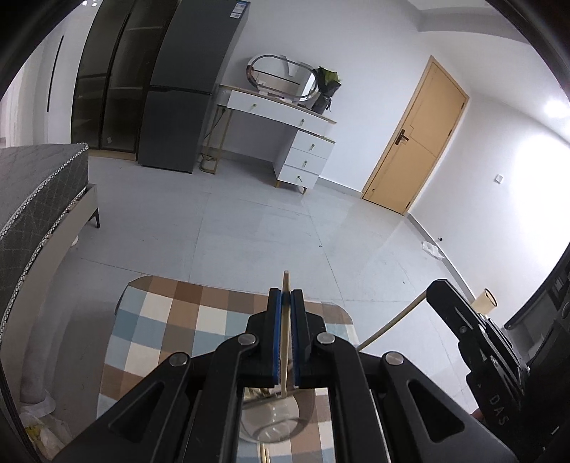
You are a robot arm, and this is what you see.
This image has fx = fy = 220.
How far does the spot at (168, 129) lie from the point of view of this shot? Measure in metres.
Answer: 1.26
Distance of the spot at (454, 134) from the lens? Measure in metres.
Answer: 2.07
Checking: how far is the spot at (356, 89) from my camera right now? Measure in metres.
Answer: 1.69
